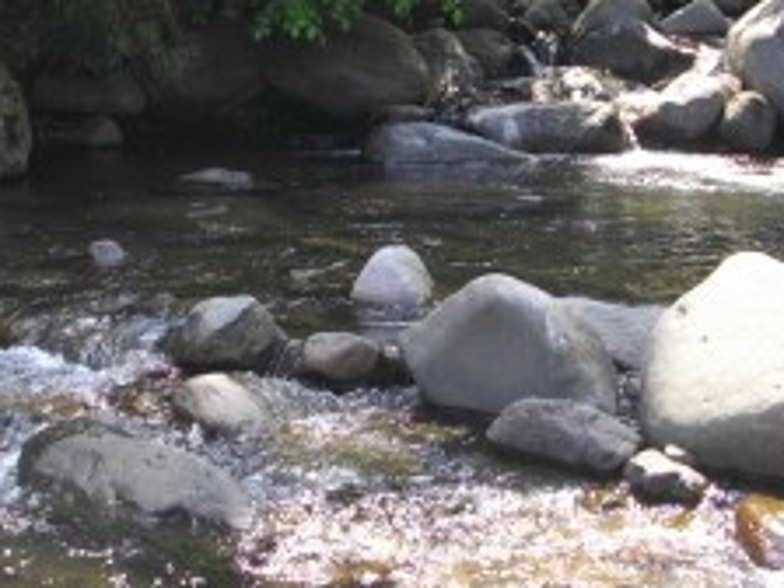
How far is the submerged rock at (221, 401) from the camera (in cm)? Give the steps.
Edges: (184, 379), (265, 431)
Real size ≈ 36.3 cm
Size in pixels = √((265 − 184)² + (431 − 379)²) = 96 px
Focal length ≈ 1600 px
Depth = focal length × real size ÷ size in pixels = 1600 × 36.3 ÷ 96 = 605.0 cm
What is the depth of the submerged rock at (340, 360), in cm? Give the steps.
Edges: (294, 364), (387, 364)
Real size ≈ 37.5 cm
Size in pixels = 387 − 294 = 93 px
Depth = focal length × real size ÷ size in pixels = 1600 × 37.5 ÷ 93 = 645.2 cm
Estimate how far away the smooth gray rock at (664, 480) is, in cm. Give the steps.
Edges: (625, 465), (701, 500)
Real size ≈ 27.7 cm
Size in pixels = √((701 − 625)² + (500 − 465)²) = 84 px
Depth = focal length × real size ÷ size in pixels = 1600 × 27.7 ÷ 84 = 527.6 cm
